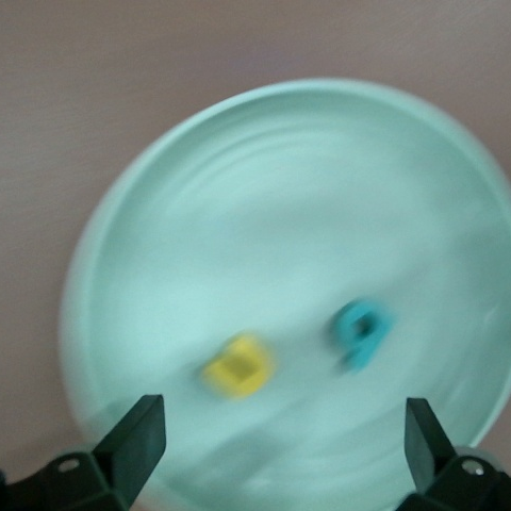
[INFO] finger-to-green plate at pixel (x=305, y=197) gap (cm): 9
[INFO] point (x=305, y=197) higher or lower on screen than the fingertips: higher
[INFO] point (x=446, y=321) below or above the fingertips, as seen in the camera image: above
